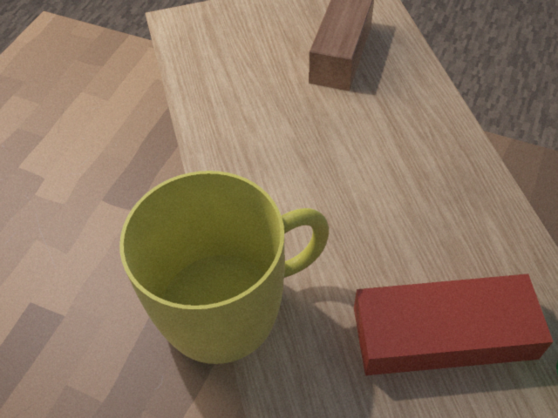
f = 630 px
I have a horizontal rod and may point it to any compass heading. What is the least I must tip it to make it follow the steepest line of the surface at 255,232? 86°
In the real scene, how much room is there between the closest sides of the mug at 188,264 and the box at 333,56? 16.7 centimeters
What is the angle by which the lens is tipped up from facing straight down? 35°
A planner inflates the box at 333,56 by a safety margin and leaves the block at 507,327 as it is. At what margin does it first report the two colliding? 19.3 centimeters
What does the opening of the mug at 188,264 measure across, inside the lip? 8.3 centimeters
